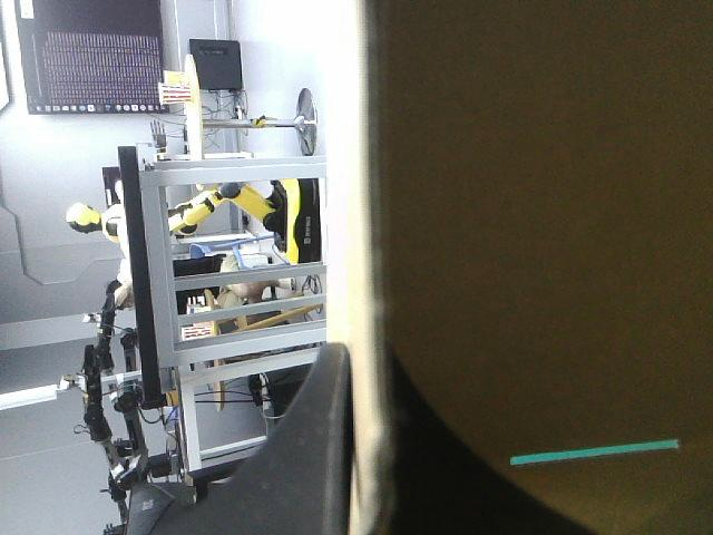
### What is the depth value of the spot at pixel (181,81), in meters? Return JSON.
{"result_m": 3.502}

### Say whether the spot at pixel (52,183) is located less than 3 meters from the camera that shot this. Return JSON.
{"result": false}

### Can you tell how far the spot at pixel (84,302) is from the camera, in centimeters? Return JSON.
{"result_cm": 536.5}

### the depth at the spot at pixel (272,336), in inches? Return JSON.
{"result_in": 73.7}

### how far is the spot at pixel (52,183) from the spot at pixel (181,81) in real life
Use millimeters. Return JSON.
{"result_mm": 2484}

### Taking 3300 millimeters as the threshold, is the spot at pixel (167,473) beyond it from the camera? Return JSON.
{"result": false}

